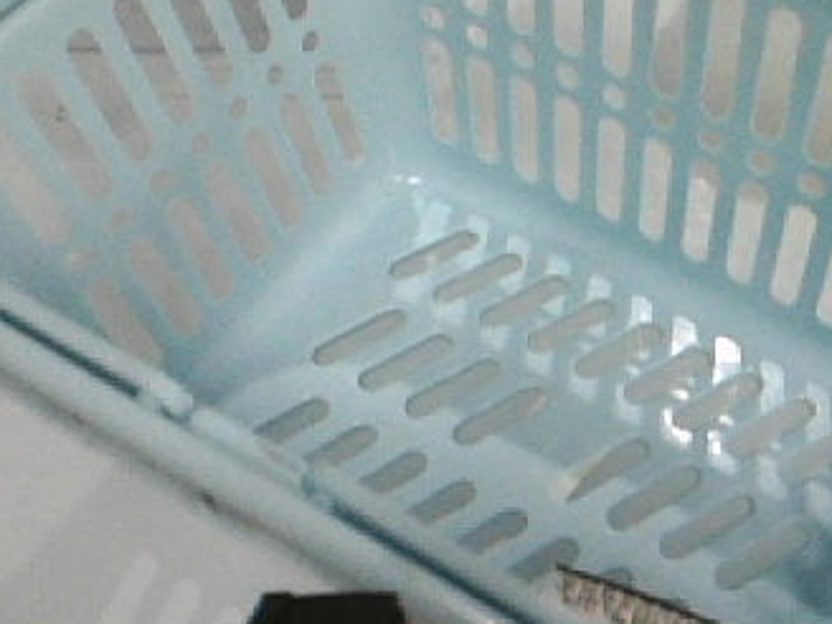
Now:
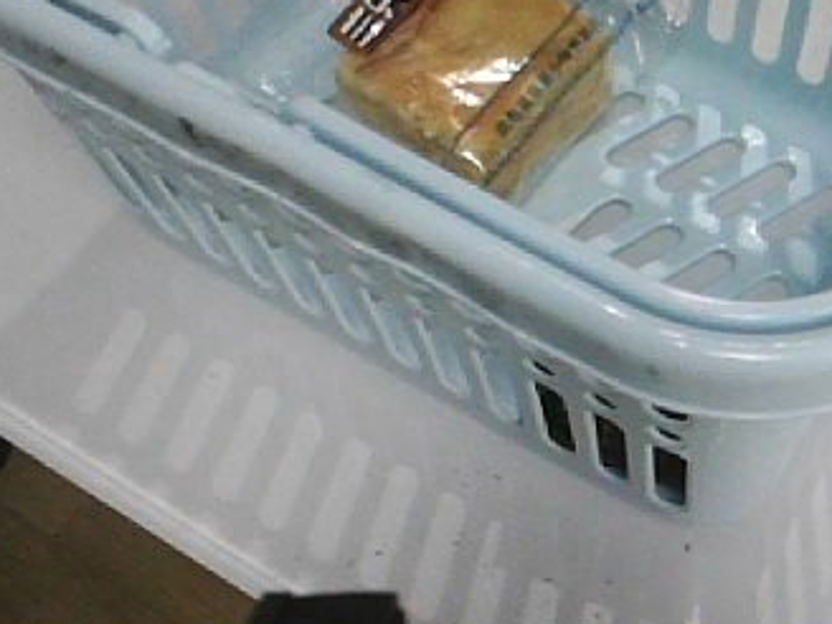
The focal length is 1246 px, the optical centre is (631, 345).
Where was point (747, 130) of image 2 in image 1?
[765, 367]
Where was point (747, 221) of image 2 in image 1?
[765, 463]
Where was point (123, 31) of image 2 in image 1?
[143, 392]
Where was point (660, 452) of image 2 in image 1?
out of view
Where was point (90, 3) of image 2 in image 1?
[114, 361]
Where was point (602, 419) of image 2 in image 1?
out of view
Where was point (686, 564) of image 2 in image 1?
out of view
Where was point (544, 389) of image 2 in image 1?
out of view
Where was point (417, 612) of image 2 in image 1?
out of view
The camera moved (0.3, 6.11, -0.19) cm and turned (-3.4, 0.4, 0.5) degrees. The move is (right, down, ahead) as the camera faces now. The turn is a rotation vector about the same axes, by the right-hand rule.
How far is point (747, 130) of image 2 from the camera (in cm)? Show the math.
Match in image 1: (765, 367)
Lens distortion: small
Corrected for the turn = (765, 367) rotated by (3.4, -0.4, -0.5) degrees = (756, 292)
Shift in y = 292 - 130 = 162 px
Pixels from centre = 292 - 345 = -53 px
Depth = (focal length * move down - pixels from centre * move ahead) / shift = (1246 * 6.11 - (-53) * (-0.19)) / 162 = (7613.06 - 10.07) / 162 = 7602.99 / 162 = 46.9 cm
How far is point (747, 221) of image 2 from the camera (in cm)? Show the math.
Match in image 1: (765, 463)
Lens distortion: small
Corrected for the turn = (765, 463) rotated by (3.4, -0.4, -0.5) degrees = (756, 388)
Shift in y = 388 - 221 = 167 px
Pixels from centre = 388 - 345 = 43 px
Depth = (focal length * move down - pixels from centre * move ahead) / shift = (1246 * 6.11 - 43 * (-0.19)) / 167 = (7613.06 - (-8.17)) / 167 = 7621.23 / 167 = 45.6 cm
